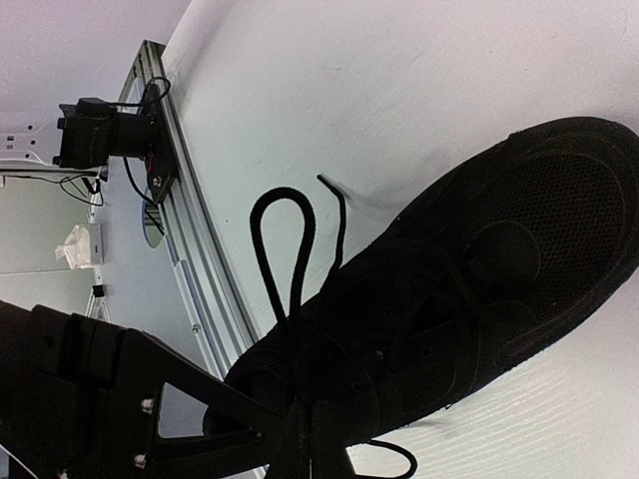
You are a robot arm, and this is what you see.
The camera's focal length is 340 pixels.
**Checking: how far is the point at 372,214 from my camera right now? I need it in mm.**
229 mm

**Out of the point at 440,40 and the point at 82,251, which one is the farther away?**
the point at 82,251

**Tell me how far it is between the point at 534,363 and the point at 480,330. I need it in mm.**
85 mm

